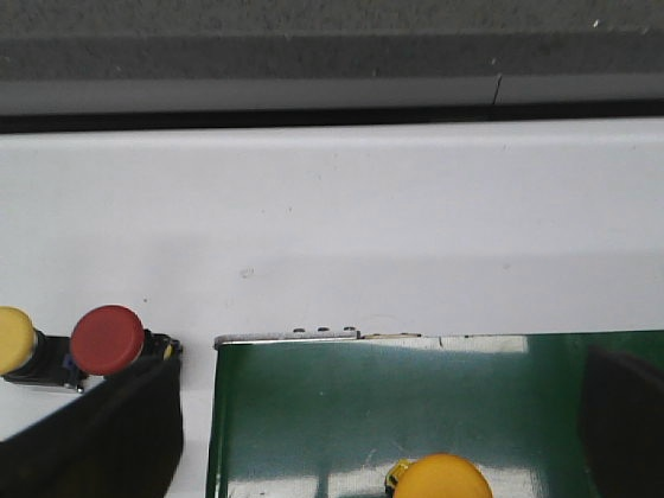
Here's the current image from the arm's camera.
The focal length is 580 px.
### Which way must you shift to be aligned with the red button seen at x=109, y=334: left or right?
left

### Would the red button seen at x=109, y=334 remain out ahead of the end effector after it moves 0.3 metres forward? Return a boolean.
false

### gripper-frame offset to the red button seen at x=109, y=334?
0.139 metres to the left, then 0.073 metres down, then 0.179 metres forward

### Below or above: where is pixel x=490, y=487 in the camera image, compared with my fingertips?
below

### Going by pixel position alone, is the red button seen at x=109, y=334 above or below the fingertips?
above

